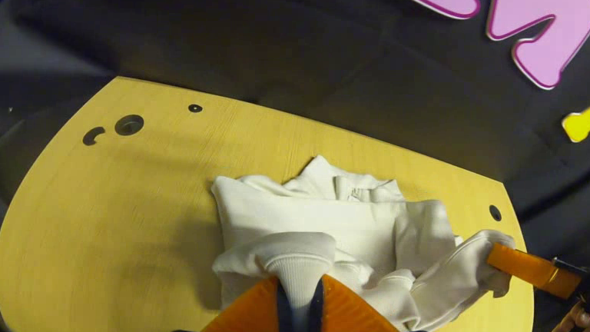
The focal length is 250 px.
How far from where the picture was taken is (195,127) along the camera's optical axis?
417 millimetres

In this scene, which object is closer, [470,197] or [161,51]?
[161,51]

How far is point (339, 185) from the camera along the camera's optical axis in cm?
39.1

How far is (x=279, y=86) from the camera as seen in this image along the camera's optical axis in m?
0.395

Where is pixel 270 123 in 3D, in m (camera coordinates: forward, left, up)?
(0.469, 0.047, 0.094)

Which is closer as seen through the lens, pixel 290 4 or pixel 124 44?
pixel 290 4

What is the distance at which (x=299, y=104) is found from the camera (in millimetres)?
439

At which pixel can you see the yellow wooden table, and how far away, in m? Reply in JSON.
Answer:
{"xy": [119, 232], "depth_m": 0.255}

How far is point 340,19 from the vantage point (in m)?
0.250

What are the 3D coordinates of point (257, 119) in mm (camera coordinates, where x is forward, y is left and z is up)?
(467, 73, 103)

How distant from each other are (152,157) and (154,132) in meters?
0.062

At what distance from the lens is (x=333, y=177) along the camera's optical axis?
0.409 meters

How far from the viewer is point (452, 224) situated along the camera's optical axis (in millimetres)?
431

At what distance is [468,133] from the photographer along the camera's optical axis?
0.413 m

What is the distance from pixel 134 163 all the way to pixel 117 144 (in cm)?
6.4

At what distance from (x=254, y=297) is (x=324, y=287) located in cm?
3.5

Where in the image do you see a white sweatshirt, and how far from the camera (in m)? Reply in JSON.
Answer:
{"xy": [311, 215], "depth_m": 0.330}

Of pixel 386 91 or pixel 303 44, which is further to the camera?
pixel 386 91

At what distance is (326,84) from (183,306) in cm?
40.9
